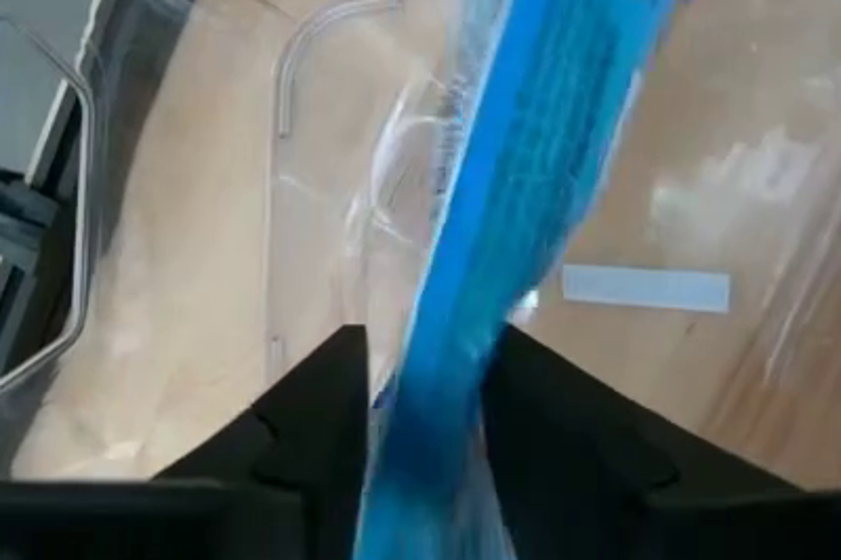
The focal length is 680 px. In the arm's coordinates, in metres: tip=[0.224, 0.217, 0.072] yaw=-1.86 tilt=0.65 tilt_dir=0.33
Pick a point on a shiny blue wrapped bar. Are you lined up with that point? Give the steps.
Shiny blue wrapped bar: at (532, 188)
Spot straight below the gripper: (429, 357)
Gap right in the image ≈ 0.019 m
Gap up in the image ≈ 0.023 m
Image right, in the arm's axes = (cos(yaw), sin(yaw)) = (cos(-1.86), sin(-1.86)) = (-0.285, -0.958)
Image up, in the arm's axes = (-sin(yaw), cos(yaw)) = (0.958, -0.285)
Move = gap right * image right + gap up * image up = 0.019 * (-0.285, -0.958) + 0.023 * (0.958, -0.285) = (0.017, -0.025) m
Target = tip + move = (0.224, 0.217) + (0.017, -0.025) = (0.241, 0.192) m
Distance to move = sqrt(0.017^2 + (-0.025)^2) = 0.030 m
Lined up (within 0.02 m)? 0.030 >= 0.02, so no
